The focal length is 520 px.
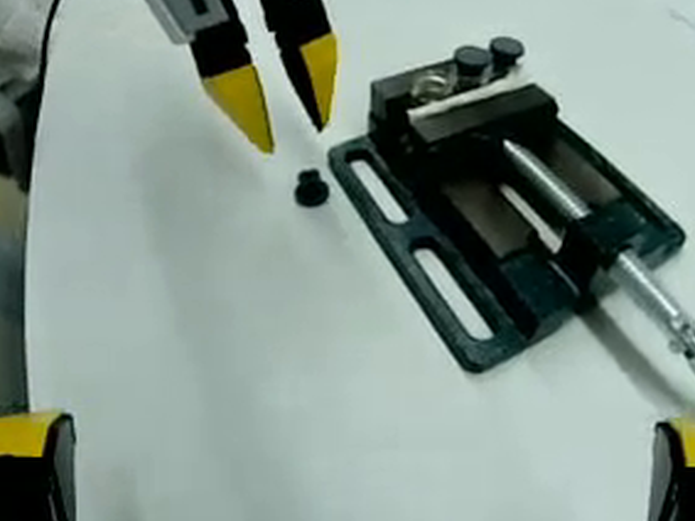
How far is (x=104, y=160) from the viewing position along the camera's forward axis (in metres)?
0.305

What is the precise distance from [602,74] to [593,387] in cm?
24.9

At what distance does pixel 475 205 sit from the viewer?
22.5 centimetres

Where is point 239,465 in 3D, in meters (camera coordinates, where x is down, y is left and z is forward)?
(0.079, 0.040, 0.185)

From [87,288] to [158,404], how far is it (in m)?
0.080

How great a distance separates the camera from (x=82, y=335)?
22.4 centimetres

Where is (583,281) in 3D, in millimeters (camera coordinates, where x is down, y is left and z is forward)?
(11, -94, 194)

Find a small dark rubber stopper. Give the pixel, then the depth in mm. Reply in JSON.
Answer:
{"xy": [313, 188], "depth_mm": 265}

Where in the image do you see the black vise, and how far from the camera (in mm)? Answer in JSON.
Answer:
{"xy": [514, 202], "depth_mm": 233}

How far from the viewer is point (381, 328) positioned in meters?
0.220

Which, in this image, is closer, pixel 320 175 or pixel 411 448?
pixel 411 448

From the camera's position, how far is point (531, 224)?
22.6cm

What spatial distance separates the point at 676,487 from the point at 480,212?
6.18 inches

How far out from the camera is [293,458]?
18.6 cm

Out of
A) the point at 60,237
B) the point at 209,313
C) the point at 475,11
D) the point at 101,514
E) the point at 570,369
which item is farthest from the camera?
the point at 475,11

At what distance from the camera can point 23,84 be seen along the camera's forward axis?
747mm

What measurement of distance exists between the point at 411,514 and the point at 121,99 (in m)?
0.337

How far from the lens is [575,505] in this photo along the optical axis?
0.537ft

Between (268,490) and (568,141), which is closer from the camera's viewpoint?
(268,490)
